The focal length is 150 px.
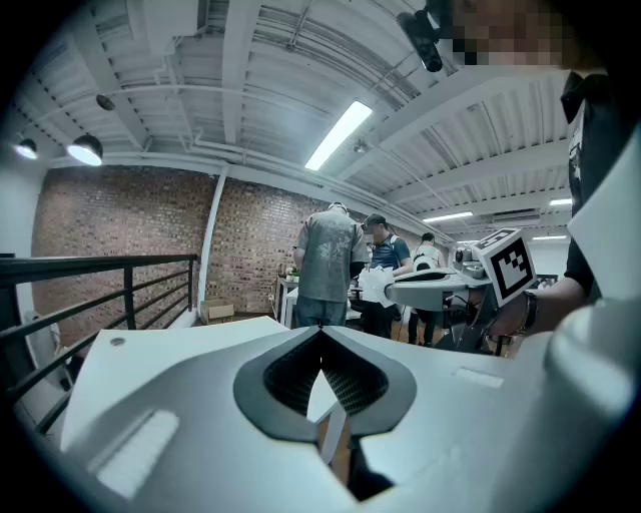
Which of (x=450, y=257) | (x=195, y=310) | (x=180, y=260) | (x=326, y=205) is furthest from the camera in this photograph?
(x=450, y=257)

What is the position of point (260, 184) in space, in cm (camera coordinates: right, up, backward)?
(-110.7, 128.7, -250.8)

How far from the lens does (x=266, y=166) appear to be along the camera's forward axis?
2236 mm

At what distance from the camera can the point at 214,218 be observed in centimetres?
206.7

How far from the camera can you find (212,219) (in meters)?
2.047

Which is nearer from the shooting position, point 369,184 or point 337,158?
point 337,158

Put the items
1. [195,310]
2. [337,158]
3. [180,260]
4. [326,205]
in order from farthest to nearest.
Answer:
[326,205]
[337,158]
[195,310]
[180,260]

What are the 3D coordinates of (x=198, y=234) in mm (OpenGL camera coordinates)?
(-2000, 334, -2063)

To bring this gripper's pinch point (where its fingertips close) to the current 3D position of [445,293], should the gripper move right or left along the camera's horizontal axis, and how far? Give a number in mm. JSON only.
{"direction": "right", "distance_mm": 132}

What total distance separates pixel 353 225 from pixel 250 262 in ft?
6.683

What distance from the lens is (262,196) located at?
2.534 meters

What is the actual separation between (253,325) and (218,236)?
7.045 ft

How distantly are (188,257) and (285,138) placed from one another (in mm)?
2305

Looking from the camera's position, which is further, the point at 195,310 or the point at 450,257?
the point at 450,257

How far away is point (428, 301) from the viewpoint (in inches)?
6.07

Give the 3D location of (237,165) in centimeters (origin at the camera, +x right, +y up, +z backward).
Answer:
(-149.5, 160.1, -227.3)

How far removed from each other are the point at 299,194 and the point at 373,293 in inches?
117.15

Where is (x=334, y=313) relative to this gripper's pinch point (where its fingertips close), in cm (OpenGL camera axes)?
(7.7, -34.7, -89.9)

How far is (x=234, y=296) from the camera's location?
2346 mm

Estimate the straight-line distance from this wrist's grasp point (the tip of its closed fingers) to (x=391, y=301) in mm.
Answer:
116

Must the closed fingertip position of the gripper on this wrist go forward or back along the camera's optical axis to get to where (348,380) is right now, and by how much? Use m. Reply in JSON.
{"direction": "back", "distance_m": 0.033}

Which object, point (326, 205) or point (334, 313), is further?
point (326, 205)

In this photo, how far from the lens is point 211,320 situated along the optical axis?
1.806m

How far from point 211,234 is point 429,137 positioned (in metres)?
3.647

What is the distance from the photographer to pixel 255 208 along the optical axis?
2.489 m

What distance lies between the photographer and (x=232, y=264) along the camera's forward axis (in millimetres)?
2330

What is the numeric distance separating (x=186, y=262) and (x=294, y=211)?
6.893 feet
